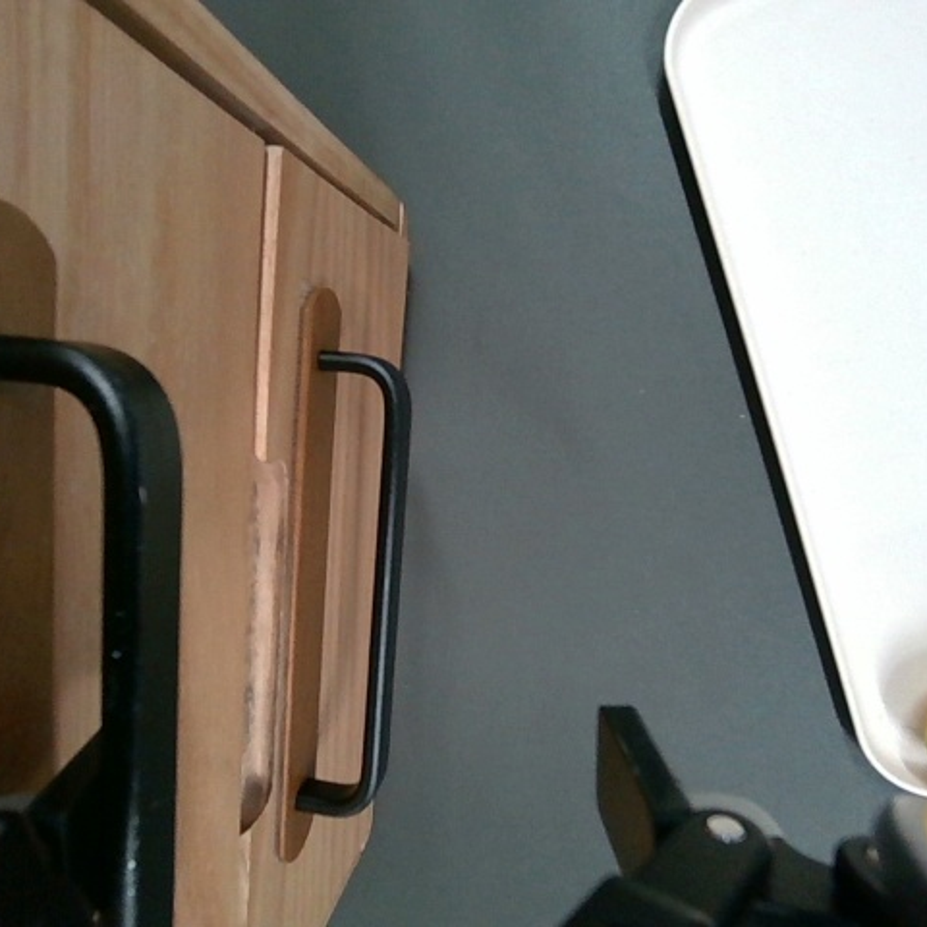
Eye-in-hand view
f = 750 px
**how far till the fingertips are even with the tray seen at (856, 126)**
192mm

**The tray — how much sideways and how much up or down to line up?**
Right by 201mm / up by 178mm

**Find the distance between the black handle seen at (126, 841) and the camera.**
114mm

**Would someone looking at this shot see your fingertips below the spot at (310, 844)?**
No

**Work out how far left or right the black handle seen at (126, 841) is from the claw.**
Left by 35mm

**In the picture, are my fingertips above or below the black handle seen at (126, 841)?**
Above

